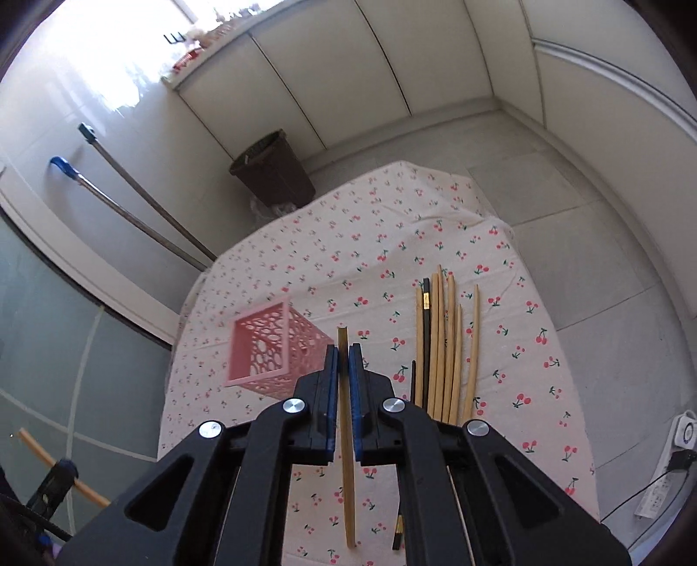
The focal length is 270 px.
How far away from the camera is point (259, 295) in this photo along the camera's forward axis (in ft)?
1.37

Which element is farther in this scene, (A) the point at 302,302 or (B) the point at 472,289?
(A) the point at 302,302

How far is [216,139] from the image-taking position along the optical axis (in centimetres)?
97.4

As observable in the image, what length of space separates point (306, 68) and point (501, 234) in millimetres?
955

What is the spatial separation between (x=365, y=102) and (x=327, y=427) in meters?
1.14

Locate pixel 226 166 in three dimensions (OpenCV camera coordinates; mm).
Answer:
(-515, -533, 1016)

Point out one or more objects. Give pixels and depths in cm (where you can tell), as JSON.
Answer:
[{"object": "brown waste bin", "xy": [274, 174], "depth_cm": 87.5}, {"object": "cherry-print cloth", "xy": [391, 244], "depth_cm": 34.7}, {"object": "pink perforated basket", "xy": [270, 348], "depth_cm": 29.4}, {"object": "pale bamboo chopstick", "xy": [347, 470]}]

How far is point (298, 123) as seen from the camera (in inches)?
37.79

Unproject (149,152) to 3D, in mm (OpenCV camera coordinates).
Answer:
(-644, -449, 629)

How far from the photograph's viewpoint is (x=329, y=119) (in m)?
0.95

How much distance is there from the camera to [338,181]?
1.04 metres

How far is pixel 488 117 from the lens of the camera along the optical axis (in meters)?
0.87

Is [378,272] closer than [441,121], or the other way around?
[378,272]

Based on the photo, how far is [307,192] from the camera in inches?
39.72

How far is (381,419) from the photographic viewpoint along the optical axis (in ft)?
0.25

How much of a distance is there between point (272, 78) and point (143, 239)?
75.7 cm

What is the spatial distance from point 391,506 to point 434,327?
0.19 metres

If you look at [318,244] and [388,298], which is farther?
[318,244]
